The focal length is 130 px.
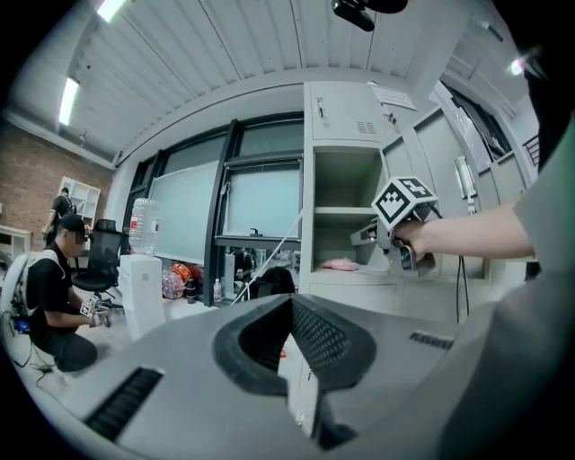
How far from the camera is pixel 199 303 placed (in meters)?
1.121

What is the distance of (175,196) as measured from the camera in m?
1.519

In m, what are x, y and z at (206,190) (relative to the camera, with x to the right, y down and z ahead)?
(-0.957, -0.437, 1.409)

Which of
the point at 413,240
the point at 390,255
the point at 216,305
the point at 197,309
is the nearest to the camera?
the point at 413,240

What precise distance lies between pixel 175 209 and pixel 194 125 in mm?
1212

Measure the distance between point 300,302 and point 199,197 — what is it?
5.726ft

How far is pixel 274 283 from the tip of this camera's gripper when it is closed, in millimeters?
875

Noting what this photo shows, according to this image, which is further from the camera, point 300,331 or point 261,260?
point 261,260

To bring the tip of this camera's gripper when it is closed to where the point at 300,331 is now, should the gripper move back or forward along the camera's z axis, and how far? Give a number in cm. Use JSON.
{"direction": "back", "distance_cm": 2.2}

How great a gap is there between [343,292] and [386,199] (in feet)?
0.896

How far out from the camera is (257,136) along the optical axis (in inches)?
57.68

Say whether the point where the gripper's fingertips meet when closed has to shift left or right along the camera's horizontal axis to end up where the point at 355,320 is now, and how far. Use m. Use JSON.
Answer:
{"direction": "right", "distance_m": 0.032}

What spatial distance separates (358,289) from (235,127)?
78.55 inches

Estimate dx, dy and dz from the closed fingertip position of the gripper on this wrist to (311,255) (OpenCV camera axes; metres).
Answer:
(0.058, 0.024, 0.266)

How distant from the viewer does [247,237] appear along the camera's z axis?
3.841 feet

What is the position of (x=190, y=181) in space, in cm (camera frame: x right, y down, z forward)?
(-127.2, -62.0, 149.4)

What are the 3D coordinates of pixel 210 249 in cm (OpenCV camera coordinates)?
(-74.1, 20.2, 118.4)

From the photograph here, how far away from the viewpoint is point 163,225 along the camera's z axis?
1.504 m

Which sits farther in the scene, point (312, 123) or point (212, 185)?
point (212, 185)

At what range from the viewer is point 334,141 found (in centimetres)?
41.5

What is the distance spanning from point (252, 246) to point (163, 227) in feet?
4.801

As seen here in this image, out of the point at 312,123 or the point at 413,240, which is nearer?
the point at 413,240

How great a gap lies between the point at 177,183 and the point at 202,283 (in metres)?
1.421

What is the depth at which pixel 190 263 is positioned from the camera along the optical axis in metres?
1.329

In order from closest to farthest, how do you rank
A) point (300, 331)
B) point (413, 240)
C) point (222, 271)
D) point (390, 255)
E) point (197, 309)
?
point (300, 331), point (413, 240), point (390, 255), point (197, 309), point (222, 271)

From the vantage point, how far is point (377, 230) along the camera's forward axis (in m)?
0.219

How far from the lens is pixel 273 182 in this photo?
1265 mm
